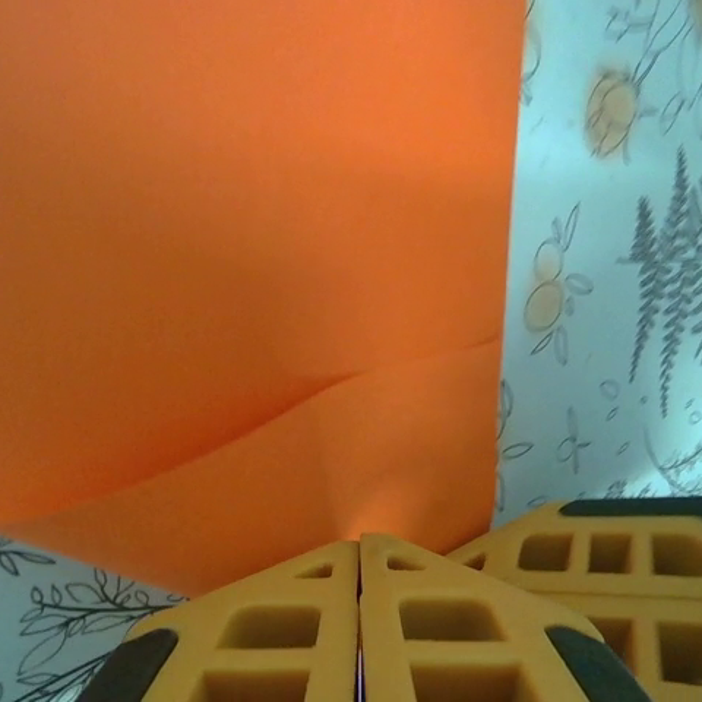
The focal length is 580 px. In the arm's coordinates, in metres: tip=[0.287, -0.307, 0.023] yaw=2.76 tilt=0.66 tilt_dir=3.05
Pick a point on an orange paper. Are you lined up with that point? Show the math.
Orange paper: pixel (196, 234)
Spot straight below the gripper: (327, 539)
Gap right in the picture ≈ -0.018 m
Gap up in the picture ≈ 0.054 m
Picture right, in the arm's axes = (cos(yaw), sin(yaw)) = (cos(2.76), sin(2.76)) = (-0.928, 0.372)
Picture up, in the arm's axes = (-sin(yaw), cos(yaw)) = (-0.372, -0.928)
Move = gap right × picture right + gap up × picture up = -0.018 × (-0.928, 0.372) + 0.054 × (-0.372, -0.928) = (-0.003, -0.057) m
Target = tip + move = (0.287, -0.307) + (-0.003, -0.057) = (0.284, -0.364) m
Distance to move = √((-0.003)² + (-0.057)²) = 0.057 m
Lined up (within 0.02 m)? 0.057 ≥ 0.02, so no
